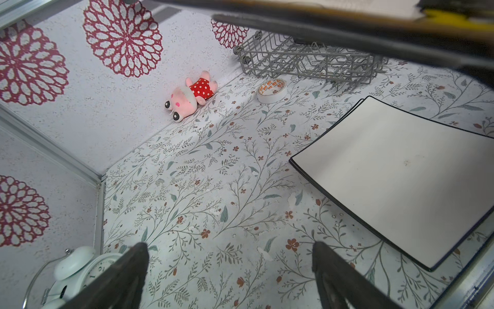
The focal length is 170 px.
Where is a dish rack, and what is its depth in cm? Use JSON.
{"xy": [271, 55], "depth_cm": 71.7}
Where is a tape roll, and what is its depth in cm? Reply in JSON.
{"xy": [271, 91], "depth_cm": 53.2}
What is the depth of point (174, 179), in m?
0.475
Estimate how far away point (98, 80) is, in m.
0.549
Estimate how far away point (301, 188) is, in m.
0.330
